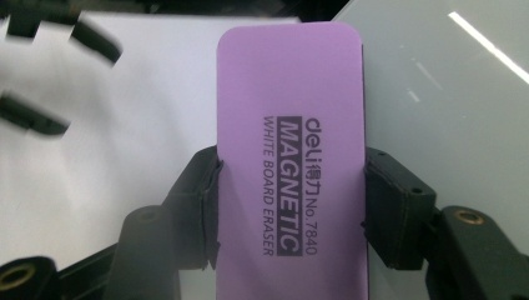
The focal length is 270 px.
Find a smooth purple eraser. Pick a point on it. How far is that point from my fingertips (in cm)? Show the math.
Where the fingertips would meet: pixel (285, 165), depth ≈ 11.2 cm
Smooth purple eraser: pixel (292, 253), depth ≈ 8.5 cm
Ahead = object depth − fingertip depth = 8.5 − 11.2 = -2.7 cm
Right of the fingertips ≈ 0.0 cm
Down from the fingertips ≈ 2.6 cm
Total distance = √(ahead² + right² + down²) = √((-2.7)² + 0.0² + 2.6²) = 3.7 cm
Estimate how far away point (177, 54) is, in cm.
36.0
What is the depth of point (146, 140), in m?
0.283
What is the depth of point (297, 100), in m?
0.086
